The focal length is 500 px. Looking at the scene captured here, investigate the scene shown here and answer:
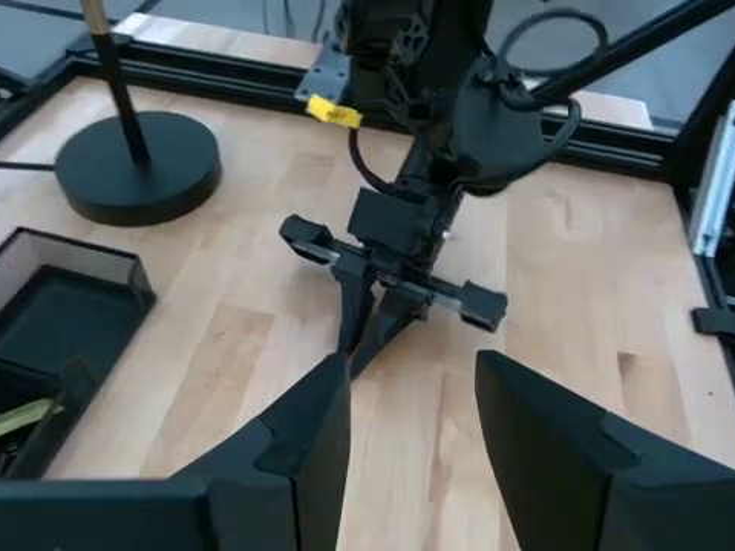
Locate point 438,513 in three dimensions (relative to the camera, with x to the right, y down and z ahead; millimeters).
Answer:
(46, 154, 317)

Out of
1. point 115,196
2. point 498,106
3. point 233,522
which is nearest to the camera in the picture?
point 233,522

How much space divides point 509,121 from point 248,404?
0.258 m

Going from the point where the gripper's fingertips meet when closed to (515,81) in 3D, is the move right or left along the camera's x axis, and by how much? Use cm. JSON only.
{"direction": "right", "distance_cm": 8.1}

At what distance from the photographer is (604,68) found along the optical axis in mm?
483

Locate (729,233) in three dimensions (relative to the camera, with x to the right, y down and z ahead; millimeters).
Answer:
(441, -51, 602)

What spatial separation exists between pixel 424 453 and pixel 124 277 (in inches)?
10.51

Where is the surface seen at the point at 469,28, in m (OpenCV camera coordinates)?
(0.076, -0.184, 0.370)

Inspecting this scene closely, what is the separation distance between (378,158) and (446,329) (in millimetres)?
229

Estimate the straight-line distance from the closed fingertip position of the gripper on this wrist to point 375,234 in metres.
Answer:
0.246

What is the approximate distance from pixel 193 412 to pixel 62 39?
9.259 feet

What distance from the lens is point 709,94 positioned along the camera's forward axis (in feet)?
1.632

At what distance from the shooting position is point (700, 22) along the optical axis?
442 millimetres

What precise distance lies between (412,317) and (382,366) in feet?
0.148

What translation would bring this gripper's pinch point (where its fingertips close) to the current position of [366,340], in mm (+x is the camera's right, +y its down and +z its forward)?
(-10, 29, 267)

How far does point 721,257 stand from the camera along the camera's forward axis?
618mm

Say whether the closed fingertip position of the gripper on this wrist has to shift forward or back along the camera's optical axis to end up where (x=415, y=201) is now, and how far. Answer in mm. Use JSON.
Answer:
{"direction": "forward", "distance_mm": 245}

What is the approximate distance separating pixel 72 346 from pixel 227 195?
200 mm

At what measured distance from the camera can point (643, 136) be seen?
579mm

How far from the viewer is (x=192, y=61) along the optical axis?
622 millimetres

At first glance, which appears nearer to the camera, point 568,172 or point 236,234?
point 236,234

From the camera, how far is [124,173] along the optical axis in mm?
464

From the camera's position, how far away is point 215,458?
62 mm

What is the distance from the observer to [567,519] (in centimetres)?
6.7

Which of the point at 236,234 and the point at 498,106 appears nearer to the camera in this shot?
the point at 498,106

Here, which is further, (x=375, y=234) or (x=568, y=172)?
(x=568, y=172)

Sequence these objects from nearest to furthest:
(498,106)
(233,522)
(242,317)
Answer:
(233,522), (498,106), (242,317)
